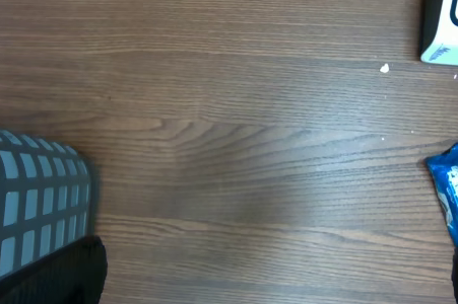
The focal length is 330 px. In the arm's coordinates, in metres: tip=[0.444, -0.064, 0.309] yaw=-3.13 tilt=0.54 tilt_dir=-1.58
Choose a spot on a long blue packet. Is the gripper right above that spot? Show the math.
Long blue packet: at (452, 167)
Going straight down, the gripper lands at: (270, 188)
Gap right in the picture ≈ 0.213 m
Gap up in the picture ≈ 0.028 m
Picture right, in the arm's axes = (cos(yaw), sin(yaw)) = (cos(-3.13), sin(-3.13)) = (-1.000, -0.012)
Picture up, in the arm's axes = (-sin(yaw), cos(yaw)) = (0.012, -1.000)
Move = gap right · picture right + gap up · picture up = 0.213 · (-1.000, -0.012) + 0.028 · (0.012, -1.000) = (-0.213, -0.031) m
Goal = tip + move = (0.444, -0.064) + (-0.213, -0.031) = (0.231, -0.095) m
Length of the move = √((-0.213)² + (-0.031)²) = 0.215 m
Lined up (within 0.02 m)? 0.215 ≥ 0.02, so no
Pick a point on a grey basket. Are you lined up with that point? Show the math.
Grey basket: at (21, 178)
Going straight down, the gripper lands at: (270, 188)
Gap right in the picture ≈ -0.196 m
Gap up in the picture ≈ 0.014 m
Picture right, in the arm's axes = (cos(yaw), sin(yaw)) = (cos(-3.13), sin(-3.13)) = (-1.000, -0.012)
Picture up, in the arm's axes = (-sin(yaw), cos(yaw)) = (0.012, -1.000)
Move = gap right · picture right + gap up · picture up = -0.196 · (-1.000, -0.012) + 0.014 · (0.012, -1.000) = (0.196, -0.012) m
Goal = tip + move = (0.444, -0.064) + (0.196, -0.012) = (0.640, -0.076) m
Length of the move = √(0.196² + (-0.012)²) = 0.196 m
Lined up (within 0.02 m)? 0.196 ≥ 0.02, so no
